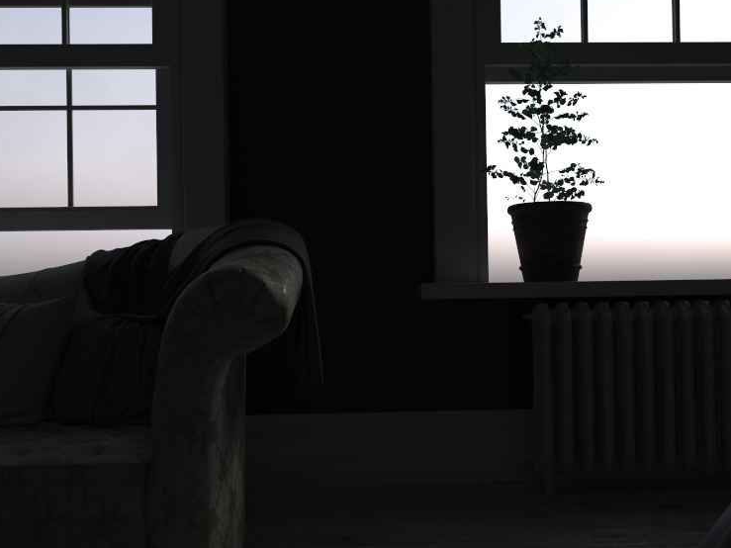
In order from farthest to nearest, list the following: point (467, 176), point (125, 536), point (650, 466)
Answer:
point (467, 176)
point (650, 466)
point (125, 536)

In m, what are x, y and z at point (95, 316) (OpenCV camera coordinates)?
(-0.95, 0.15, 3.13)

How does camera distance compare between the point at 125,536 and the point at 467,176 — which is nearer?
the point at 125,536

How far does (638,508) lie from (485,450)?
796 millimetres

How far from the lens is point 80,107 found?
4040mm

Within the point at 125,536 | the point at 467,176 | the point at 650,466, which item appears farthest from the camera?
the point at 467,176

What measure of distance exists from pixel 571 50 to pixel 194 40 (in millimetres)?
1691

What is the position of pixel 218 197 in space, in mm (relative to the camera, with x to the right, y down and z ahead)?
(-650, -338, 3920)

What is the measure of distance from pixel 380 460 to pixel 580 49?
208 centimetres

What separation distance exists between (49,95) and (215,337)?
2.20 meters

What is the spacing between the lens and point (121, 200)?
4030mm

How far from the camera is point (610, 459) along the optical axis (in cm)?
363

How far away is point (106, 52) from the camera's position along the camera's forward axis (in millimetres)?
3969

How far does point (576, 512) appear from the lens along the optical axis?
338 cm

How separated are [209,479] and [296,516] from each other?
1.14 m

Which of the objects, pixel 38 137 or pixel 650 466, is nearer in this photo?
pixel 650 466

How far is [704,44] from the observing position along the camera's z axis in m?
3.97

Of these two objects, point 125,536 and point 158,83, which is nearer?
point 125,536

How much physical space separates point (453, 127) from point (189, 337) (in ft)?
6.45

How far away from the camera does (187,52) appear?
3.94 m

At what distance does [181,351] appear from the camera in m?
2.37

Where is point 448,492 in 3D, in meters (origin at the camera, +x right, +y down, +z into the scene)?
(0.36, 0.95, 3.80)

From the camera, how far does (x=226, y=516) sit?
2.53m
